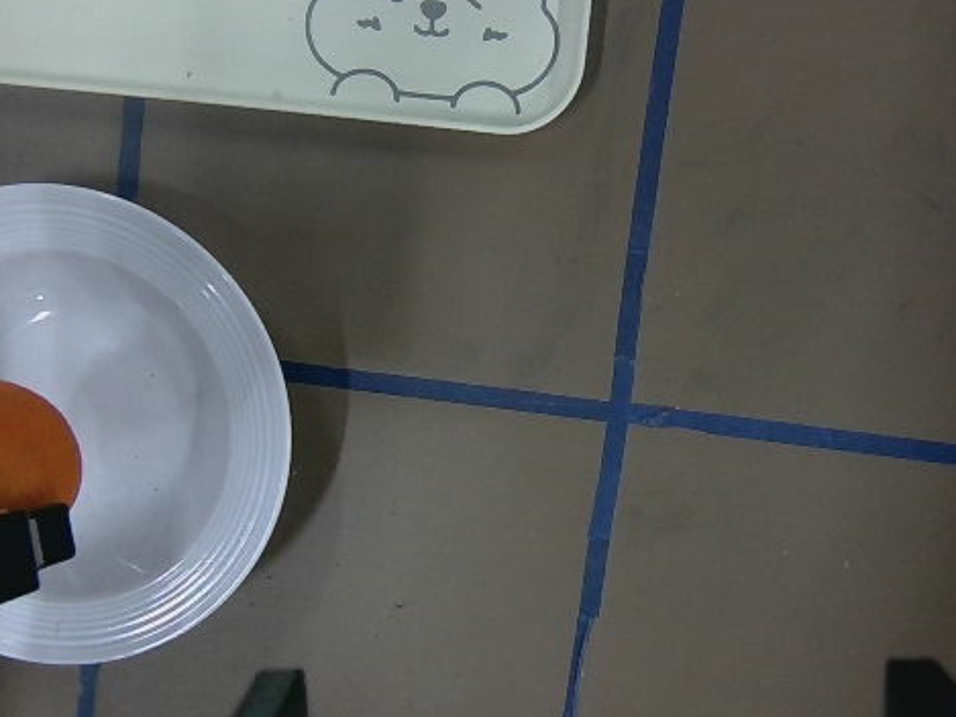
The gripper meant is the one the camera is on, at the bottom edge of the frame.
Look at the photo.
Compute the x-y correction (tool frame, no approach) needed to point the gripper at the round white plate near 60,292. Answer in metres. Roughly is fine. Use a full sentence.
Lining up the fingers on the round white plate near 60,292 means moving them 0.23 m to the left and 0.05 m up.
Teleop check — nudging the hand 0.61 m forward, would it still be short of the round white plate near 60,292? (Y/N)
N
